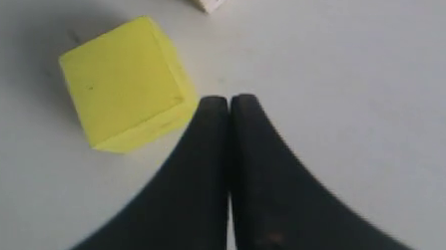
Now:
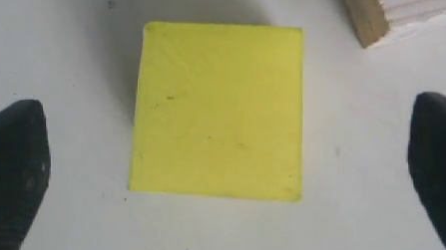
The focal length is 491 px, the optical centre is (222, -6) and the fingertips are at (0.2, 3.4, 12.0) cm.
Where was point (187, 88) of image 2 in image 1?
[96, 78]
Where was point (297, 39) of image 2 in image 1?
[143, 20]
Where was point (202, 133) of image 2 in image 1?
[116, 96]
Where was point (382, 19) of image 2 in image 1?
out of view
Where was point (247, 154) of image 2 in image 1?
[145, 92]
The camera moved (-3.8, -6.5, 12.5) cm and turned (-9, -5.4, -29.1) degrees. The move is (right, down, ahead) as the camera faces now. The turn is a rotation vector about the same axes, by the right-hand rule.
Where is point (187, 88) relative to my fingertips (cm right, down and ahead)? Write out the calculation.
Same point in image 1: (96, 78)
Lens distortion: small
Corrected for the turn = (96, 78) rotated by (9, 5.4, 29.1) degrees = (138, -56)
Disparity in y = -56 − 88 = -144 px
Pixels from centre = -56 − (-6) = -50 px
Depth = (focal length × move down − pixels from centre × move ahead) / disparity = (491 × (-6.5) − (-50) × 12.5) / (-144) = (-3191.5 − (-625)) / (-144) = -2566.5 / (-144) = 17.8 cm
Right of the camera = (x − centre x) × depth / focal length = (187 − 222) × 17.8 / 491 = -1.3 cm
Down from the camera = (y − centre y) × depth / focal length = (88 − (-6)) × 17.8 / 491 = 3.4 cm
From the fingertips = (right, down, depth) − fingertips = (-1.3, 3.4, 17.8) − (0.2, 3.4, 12.0) = (-1.5, 0.0, 5.8) cm
Would closing now pinch that exact spot? no
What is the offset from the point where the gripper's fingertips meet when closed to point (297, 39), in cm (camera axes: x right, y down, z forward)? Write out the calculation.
Same point in image 1: (143, 20)
Lens distortion: small
Corrected for the turn = (143, 20) rotated by (9, 5.4, 29.1) degrees = (204, -84)
Disparity in y = -84 − 39 = -123 px
Pixels from centre = -84 − (-6) = -78 px
Depth = (focal length × move down − pixels from centre × move ahead) / disparity = (491 × (-6.5) − (-78) × 12.5) / (-123) = (-3191.5 − (-975)) / (-123) = -2216.5 / (-123) = 18.0 cm
Right of the camera = (x − centre x) × depth / focal length = (297 − 222) × 18.0 / 491 = 2.7 cm
Down from the camera = (y − centre y) × depth / focal length = (39 − (-6)) × 18.0 / 491 = 1.6 cm
From the fingertips = (right, down, depth) − fingertips = (2.7, 1.6, 18.0) − (0.2, 3.4, 12.0) = (2.5, -1.8, 6.0) cm
Would closing now pinch that exact spot? no
